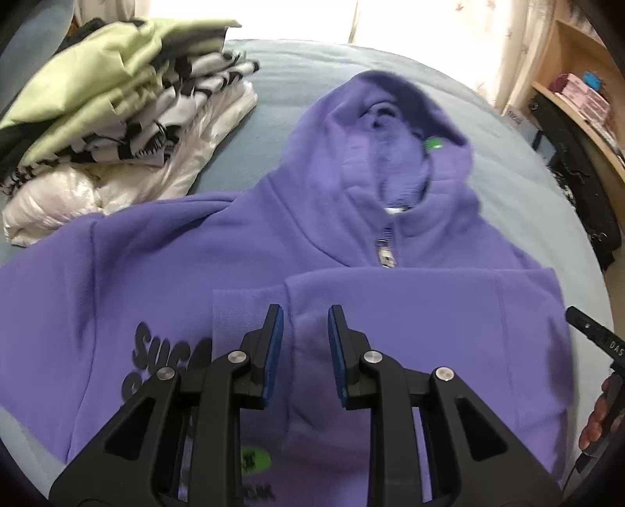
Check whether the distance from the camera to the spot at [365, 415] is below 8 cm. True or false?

False.

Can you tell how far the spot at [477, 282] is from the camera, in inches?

7.3 in.

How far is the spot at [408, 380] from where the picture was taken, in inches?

2.6 in.

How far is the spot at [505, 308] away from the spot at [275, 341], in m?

0.223 m.

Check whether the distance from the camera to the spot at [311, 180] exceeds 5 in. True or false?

True.

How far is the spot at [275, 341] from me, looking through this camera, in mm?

92 mm.

